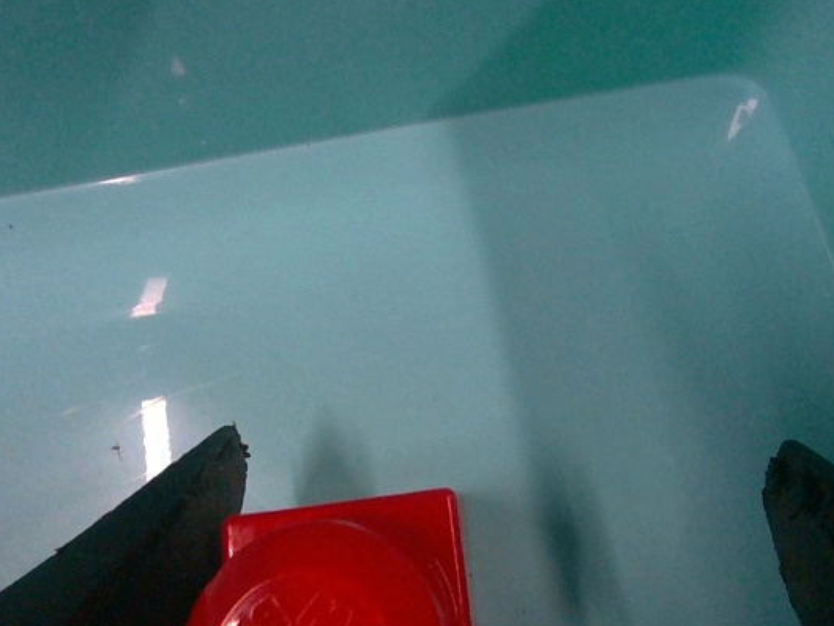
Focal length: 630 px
Query: How far do I shift left or right to line up with the red block seen at [336, 587]? Round it.
Result: 0.02 meters to the left.
Query: Checking: how far is the red block seen at [336, 587] from my camera right now? Round it.
Result: 0.06 meters.
